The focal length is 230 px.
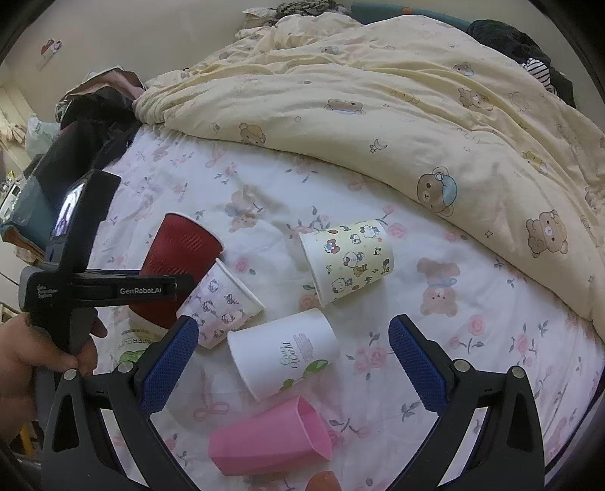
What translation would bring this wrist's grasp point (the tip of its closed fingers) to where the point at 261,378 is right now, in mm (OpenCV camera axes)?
(-25, 59, 26)

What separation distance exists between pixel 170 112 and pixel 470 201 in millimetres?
632

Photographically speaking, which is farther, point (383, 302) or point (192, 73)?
point (192, 73)

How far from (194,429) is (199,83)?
28.65 inches

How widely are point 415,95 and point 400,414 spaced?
1.449 ft

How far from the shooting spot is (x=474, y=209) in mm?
192

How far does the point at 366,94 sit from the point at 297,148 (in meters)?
0.15

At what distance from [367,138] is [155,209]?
0.36m

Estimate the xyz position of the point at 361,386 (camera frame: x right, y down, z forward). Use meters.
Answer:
(0.063, 0.125, 0.183)

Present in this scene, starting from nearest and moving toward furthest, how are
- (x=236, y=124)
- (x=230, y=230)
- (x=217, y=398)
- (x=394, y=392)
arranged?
(x=394, y=392)
(x=217, y=398)
(x=230, y=230)
(x=236, y=124)

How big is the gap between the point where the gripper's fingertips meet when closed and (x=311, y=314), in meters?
0.07

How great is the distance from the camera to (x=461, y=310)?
0.18 meters

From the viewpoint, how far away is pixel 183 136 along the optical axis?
18.81 inches

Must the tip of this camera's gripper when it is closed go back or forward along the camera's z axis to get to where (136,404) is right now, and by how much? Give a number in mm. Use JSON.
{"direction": "back", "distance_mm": 82}

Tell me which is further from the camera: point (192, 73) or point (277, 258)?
point (192, 73)

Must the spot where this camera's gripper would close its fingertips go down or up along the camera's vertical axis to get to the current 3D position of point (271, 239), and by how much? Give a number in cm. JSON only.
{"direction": "up", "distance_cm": 5.1}

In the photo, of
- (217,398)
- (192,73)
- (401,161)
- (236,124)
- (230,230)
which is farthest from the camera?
(192,73)

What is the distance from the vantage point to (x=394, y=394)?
16.8 centimetres

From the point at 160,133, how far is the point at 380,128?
24.20 inches

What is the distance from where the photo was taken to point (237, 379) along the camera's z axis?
8.25 inches

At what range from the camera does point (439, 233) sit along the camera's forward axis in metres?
0.23

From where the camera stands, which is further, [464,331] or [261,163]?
[261,163]

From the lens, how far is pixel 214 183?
362 millimetres

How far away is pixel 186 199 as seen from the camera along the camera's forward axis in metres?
0.36

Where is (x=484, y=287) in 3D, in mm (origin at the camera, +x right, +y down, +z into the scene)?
(203, 39, 184)

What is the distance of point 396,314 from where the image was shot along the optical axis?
0.668 feet

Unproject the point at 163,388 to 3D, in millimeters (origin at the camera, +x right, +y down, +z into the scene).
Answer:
(-51, 54, 69)
